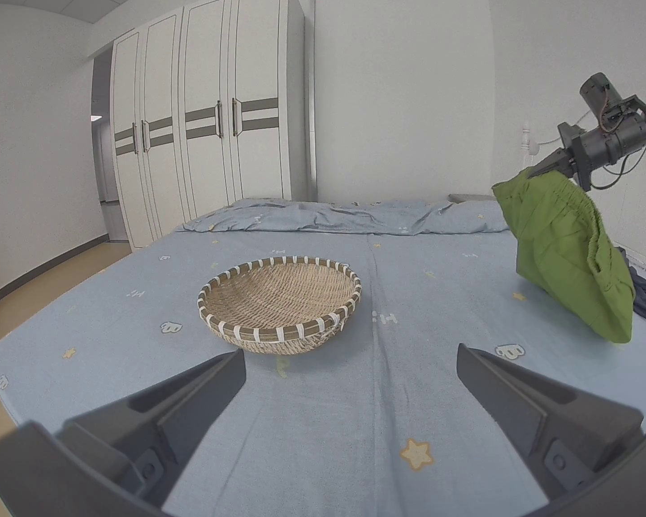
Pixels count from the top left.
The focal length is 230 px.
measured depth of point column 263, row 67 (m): 1.1
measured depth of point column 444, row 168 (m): 1.7
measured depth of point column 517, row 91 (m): 1.0
